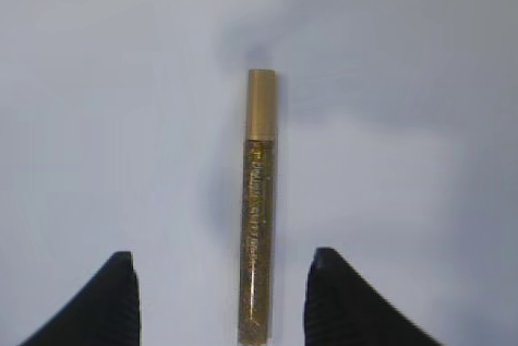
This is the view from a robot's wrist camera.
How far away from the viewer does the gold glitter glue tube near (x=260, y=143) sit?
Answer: 24cm.
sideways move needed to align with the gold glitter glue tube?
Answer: Right 2cm.
